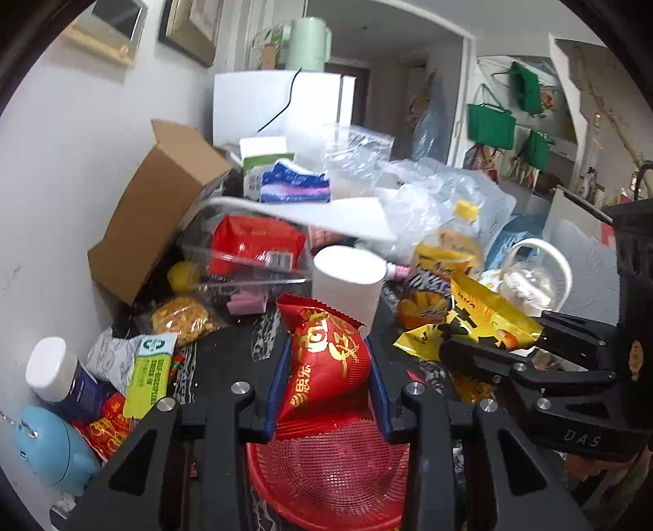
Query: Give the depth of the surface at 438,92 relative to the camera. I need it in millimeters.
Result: 1558 millimeters
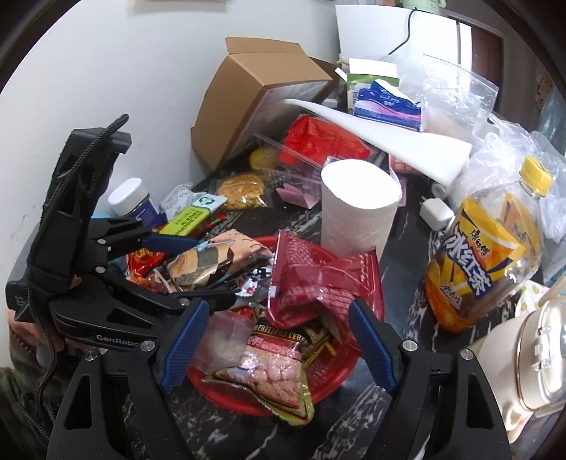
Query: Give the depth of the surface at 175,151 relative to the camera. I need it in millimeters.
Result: 390 millimeters
